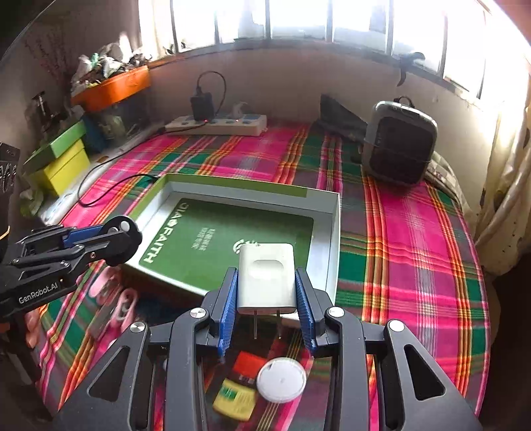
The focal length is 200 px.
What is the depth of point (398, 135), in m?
0.231
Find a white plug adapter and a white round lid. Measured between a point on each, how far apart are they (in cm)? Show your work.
White plug adapter: at (266, 277), depth ≈ 10.4 cm
White round lid: at (281, 380), depth ≈ 10.9 cm
Difference across the image ≈ 8.0 cm
Depth difference = 10.9 - 10.4 = 0.5 cm
Distance = √(difference across the image² + depth difference²) = √(8.0² + 0.5²) = 8.0 cm
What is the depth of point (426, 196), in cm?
27.6
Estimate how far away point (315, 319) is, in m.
0.071
